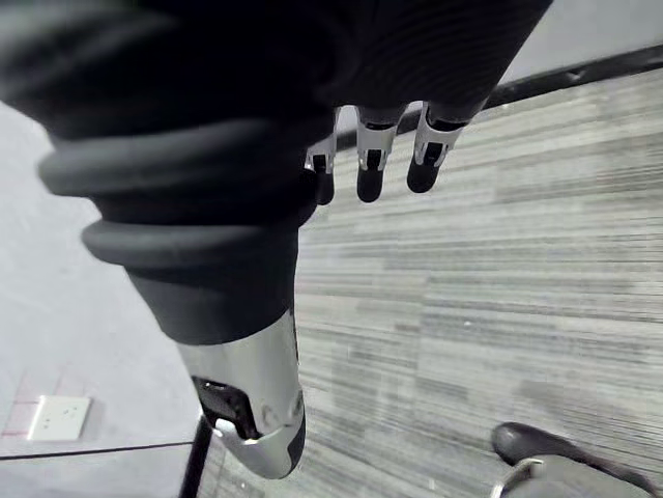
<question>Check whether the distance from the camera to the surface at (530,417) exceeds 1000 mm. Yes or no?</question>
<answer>No</answer>
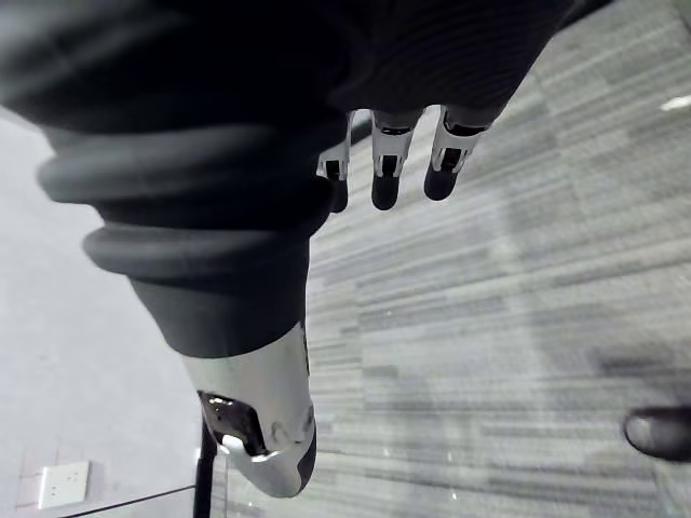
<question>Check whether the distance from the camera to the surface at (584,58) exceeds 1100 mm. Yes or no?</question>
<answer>No</answer>
